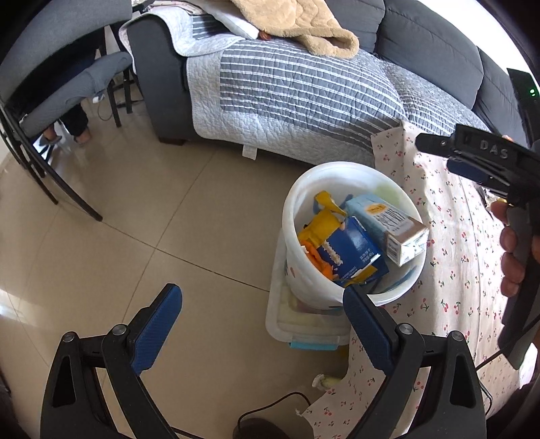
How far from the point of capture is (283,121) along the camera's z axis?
0.467 meters

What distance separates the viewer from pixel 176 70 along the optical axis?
40.8cm

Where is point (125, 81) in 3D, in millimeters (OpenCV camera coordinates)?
(-738, -780, 706)

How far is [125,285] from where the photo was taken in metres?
0.451

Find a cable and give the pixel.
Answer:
(276, 402)

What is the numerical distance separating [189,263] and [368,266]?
0.414m

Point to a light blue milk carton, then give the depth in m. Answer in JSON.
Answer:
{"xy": [388, 226], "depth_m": 0.209}

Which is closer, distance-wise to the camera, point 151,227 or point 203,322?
point 203,322

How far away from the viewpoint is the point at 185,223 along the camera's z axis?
54.6cm

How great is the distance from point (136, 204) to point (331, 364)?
71.4cm

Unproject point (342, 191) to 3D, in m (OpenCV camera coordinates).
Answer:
(0.118, -0.055, 0.295)

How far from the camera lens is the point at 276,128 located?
1.618 feet

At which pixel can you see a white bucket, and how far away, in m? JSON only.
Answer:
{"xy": [305, 280], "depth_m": 0.207}

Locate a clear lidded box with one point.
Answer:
(303, 324)

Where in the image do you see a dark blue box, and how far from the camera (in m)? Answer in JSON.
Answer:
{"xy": [347, 251], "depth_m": 0.230}

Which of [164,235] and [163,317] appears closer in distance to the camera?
[163,317]

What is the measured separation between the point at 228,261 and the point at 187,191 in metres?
0.259

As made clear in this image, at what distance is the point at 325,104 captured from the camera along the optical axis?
39.0 cm

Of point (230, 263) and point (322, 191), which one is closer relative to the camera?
point (322, 191)

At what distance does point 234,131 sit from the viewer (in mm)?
535

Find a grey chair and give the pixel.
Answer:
(67, 94)

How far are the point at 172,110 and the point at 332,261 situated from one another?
63.1 centimetres

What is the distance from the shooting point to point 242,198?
1.945 ft
